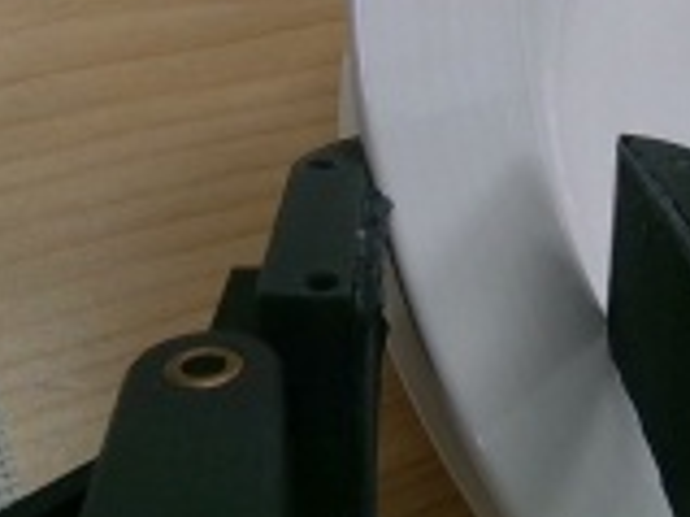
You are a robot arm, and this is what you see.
What's the z-distance of the point at (640,80) from the camera?
=> 6.3 in.
what's the gap in depth from the point at (522,49) to the point at (214,171)
=> 2.6 in.
Please compute the straight-line distance between the point at (640,80) and the point at (214,171).
=> 3.1 in.
Compute the norm of the vector from the point at (509,145) to the point at (531,262).
=> 0.5 in.
camera to the point at (666,310) distance pls
=> 3.3 in.
Distance of the point at (318,23) from the lens?
=> 8.3 in.
